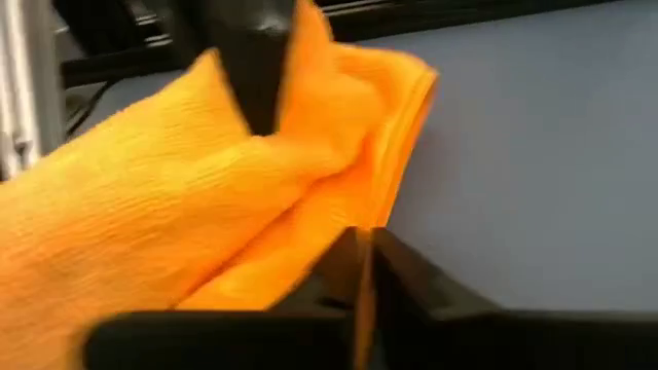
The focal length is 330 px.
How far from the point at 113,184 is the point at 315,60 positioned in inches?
2.93

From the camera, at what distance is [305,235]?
0.10 m

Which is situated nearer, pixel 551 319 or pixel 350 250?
pixel 551 319

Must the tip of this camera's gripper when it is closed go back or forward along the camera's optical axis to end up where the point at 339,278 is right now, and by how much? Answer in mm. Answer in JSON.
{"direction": "back", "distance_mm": 38}

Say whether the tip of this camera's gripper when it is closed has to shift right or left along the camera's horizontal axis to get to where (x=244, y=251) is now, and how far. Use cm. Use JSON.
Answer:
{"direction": "left", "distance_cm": 3.8}

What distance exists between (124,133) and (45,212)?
0.03 m

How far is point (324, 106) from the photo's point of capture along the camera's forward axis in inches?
4.53

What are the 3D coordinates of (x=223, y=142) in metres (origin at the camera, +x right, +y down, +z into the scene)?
(-0.035, -0.014, 0.107)

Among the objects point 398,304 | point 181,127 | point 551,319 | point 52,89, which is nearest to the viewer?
point 551,319

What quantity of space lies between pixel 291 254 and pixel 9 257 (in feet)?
0.24

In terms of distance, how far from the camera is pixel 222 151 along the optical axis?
0.10 metres

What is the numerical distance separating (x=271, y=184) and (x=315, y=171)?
1.5 centimetres

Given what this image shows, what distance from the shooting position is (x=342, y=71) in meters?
0.13

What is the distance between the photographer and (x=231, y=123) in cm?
11.0

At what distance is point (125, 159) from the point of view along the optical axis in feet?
0.32

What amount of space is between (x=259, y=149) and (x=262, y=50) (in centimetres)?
3.1

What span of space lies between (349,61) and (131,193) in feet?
0.29

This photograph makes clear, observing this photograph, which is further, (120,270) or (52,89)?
(52,89)

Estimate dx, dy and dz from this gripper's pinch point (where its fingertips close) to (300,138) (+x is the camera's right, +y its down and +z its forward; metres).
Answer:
(-0.021, -0.035, 0.003)

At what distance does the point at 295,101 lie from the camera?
11.3 centimetres

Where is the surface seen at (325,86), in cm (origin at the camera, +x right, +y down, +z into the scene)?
(-0.3, -3.5, 11.7)

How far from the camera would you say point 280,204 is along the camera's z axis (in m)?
0.11

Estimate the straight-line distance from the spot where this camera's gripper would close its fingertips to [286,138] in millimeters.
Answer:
43

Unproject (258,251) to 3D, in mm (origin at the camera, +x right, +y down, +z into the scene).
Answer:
(-23, 20, 104)

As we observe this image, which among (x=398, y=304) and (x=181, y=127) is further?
(x=181, y=127)

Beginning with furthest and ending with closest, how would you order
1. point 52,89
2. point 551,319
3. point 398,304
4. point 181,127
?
point 52,89 → point 181,127 → point 398,304 → point 551,319

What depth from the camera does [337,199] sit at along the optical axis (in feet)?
0.36
